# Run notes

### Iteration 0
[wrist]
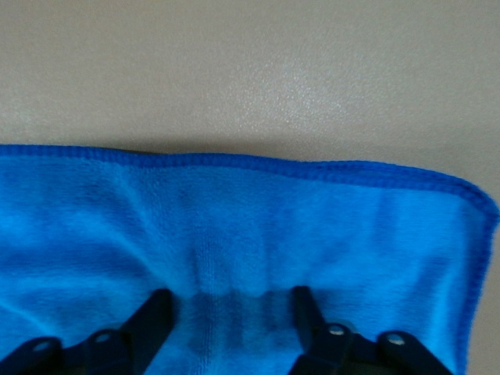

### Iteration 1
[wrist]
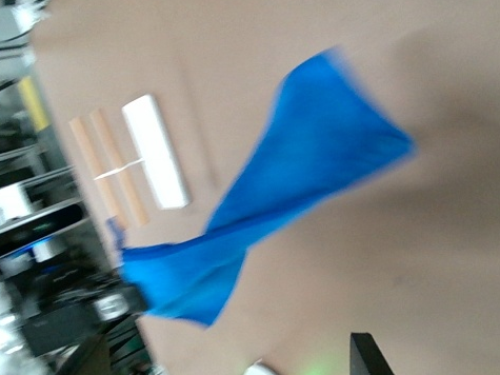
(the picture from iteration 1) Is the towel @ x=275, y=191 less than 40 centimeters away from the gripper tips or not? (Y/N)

Y

